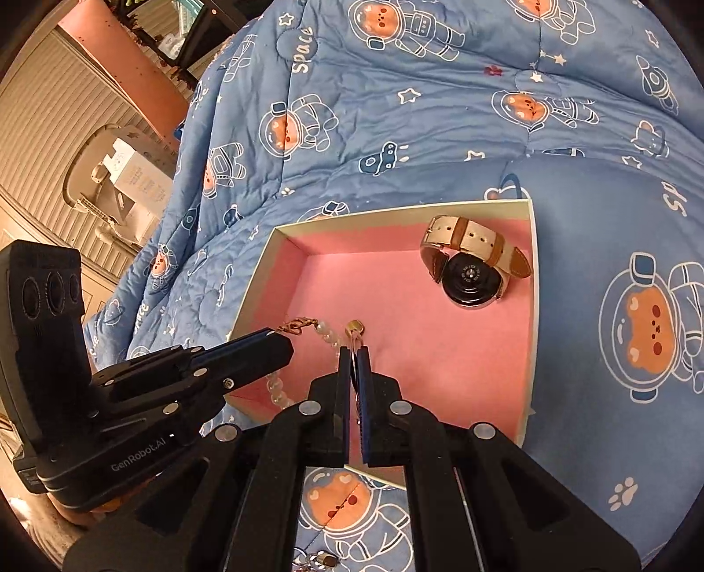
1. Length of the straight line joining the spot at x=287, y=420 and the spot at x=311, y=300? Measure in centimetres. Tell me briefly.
Taking depth into account, the spot at x=287, y=420 and the spot at x=311, y=300 are 16.1 centimetres apart.
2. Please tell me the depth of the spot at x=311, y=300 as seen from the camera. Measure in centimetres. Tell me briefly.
The estimated depth of the spot at x=311, y=300 from the camera is 23.0 centimetres.
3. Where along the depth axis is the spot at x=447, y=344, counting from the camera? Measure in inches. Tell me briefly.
The spot at x=447, y=344 appears at a camera distance of 6.2 inches.
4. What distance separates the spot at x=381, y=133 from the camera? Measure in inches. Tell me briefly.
The range from the camera to the spot at x=381, y=133 is 10.9 inches.
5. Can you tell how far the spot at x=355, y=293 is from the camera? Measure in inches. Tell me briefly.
From the lens, the spot at x=355, y=293 is about 8.3 inches away.
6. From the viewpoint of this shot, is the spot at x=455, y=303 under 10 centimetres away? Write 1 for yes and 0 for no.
0
